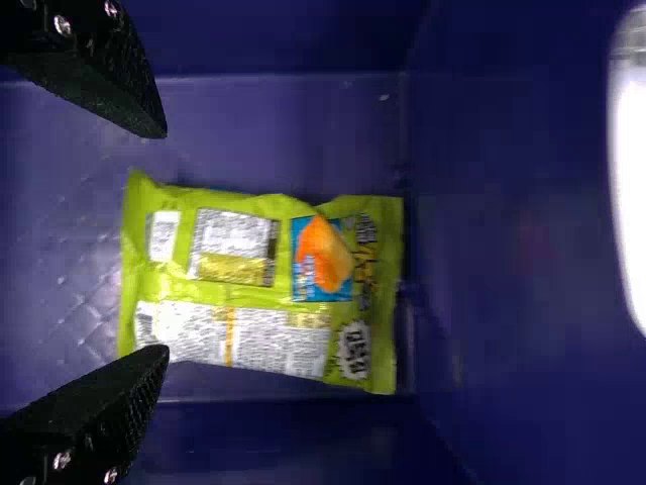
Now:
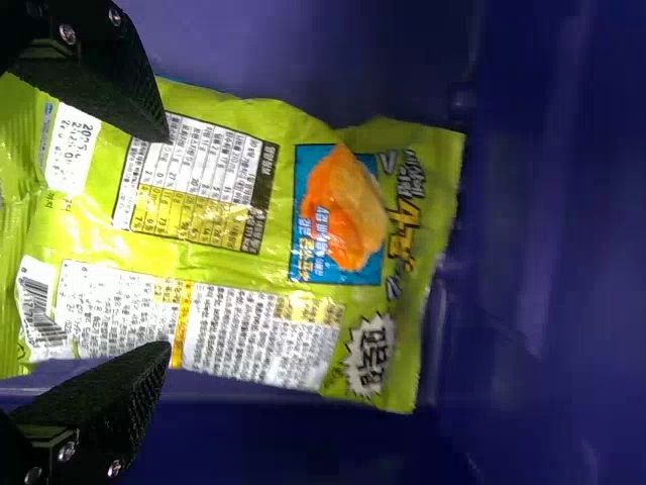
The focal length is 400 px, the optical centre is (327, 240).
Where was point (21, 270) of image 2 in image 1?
[137, 310]
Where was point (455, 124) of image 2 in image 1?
[397, 191]
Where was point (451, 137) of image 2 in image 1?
[393, 201]
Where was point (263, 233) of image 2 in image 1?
[275, 274]
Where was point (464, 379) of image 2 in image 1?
[424, 363]
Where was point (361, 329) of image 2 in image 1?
[344, 331]
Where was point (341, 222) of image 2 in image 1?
[322, 262]
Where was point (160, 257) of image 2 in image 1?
[214, 293]
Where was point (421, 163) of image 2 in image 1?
[372, 220]
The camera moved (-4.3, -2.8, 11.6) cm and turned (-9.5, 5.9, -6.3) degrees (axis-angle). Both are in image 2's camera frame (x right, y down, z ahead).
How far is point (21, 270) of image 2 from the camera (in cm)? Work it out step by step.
Same point in image 1: (137, 310)
Lens distortion: small
With the camera's turn undone = (137, 310) rotated by (9.5, -5.9, 6.3) degrees = (83, 221)
Parallax in x = 83 - 21 = 62 px
Pixels from centre = 83 - 327 = -244 px
Depth = (focal length * move right - pixels from centre * move ahead) / parallax = (400 * (-4.3) - (-244) * 11.6) / 62 = (-1720 - (-2830.4)) / 62 = 1110.4 / 62 = 17.9 cm
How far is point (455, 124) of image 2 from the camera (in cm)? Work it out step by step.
Same point in image 1: (397, 191)
Lens distortion: small
With the camera's turn undone = (397, 191) rotated by (9.5, -5.9, 6.3) degrees = (365, 129)
Parallax in x = 365 - 455 = -90 px
Pixels from centre = 365 - 327 = 38 px
Depth = (focal length * move right - pixels from centre * move ahead) / parallax = (400 * (-4.3) - 38 * 11.6) / (-90) = (-1720 - 440.8) / (-90) = -2160.8 / (-90) = 24.0 cm
